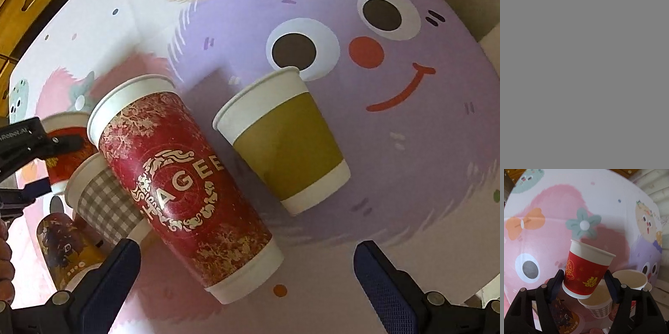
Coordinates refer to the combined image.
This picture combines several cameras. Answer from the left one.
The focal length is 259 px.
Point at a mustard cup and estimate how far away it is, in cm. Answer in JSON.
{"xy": [286, 139], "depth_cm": 15.1}
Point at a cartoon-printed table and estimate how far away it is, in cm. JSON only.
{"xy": [426, 143], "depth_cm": 18.2}
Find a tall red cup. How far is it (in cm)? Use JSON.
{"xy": [185, 185], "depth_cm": 15.8}
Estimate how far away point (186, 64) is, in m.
0.233
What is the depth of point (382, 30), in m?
0.193
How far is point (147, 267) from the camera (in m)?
0.231
